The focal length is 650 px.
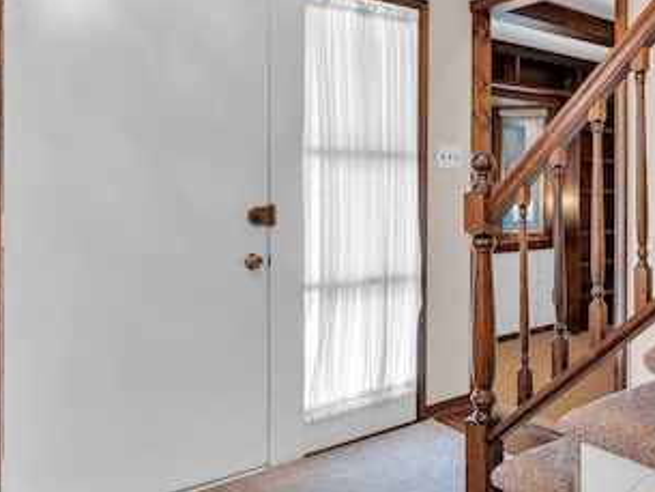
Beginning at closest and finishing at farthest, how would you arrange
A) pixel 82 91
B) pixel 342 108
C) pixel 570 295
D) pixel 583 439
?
1. pixel 583 439
2. pixel 82 91
3. pixel 342 108
4. pixel 570 295

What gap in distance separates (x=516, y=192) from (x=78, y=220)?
1.50 metres

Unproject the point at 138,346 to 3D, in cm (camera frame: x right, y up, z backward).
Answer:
(-65, -35, -251)

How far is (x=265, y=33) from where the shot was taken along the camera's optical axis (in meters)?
2.63

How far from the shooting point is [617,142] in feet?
8.74

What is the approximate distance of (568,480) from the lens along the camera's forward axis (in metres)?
1.58

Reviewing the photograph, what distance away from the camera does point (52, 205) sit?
7.66ft

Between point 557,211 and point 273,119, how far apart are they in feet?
3.90

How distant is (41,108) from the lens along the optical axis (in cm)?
229

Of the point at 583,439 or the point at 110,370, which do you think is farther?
the point at 110,370

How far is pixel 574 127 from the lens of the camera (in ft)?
5.26

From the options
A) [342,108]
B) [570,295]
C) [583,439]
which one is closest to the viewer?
[583,439]

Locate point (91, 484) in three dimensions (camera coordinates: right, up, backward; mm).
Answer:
(-781, -805, -2464)

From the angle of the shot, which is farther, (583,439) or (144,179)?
(144,179)

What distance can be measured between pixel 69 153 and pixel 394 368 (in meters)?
1.67

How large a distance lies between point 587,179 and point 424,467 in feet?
10.9

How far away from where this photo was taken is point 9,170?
2264 mm

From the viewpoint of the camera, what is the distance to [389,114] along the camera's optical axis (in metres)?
2.98

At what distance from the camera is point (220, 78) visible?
2549 millimetres

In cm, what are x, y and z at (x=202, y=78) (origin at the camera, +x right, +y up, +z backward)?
(-45, 64, -252)

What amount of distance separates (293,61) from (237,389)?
1.34 metres

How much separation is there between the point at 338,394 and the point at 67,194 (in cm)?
138

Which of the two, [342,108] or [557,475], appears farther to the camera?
[342,108]
